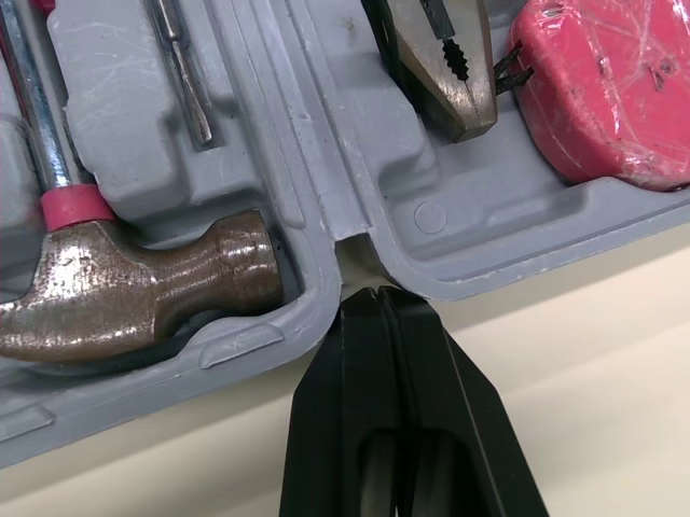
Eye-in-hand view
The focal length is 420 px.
What's the depth of the point at (x=146, y=148) in this frame? I need it in cm.
Answer: The depth is 8.7cm.
Distance of the point at (x=160, y=250) from camera < 10cm?
Answer: Yes
Estimate depth: the point at (x=70, y=291). I need it in cm.
Answer: 7.9cm or so.
What depth does the camera see the point at (x=21, y=93) at? I need it in cm.
Answer: That's 8.8cm.
Report the depth value at the point at (x=413, y=373). I need it in cm.
Answer: Approximately 6.7cm.
Please determine how far apart the point at (x=70, y=291) and the point at (x=414, y=150) are. I need it in cm.
Answer: Approximately 7.5cm.
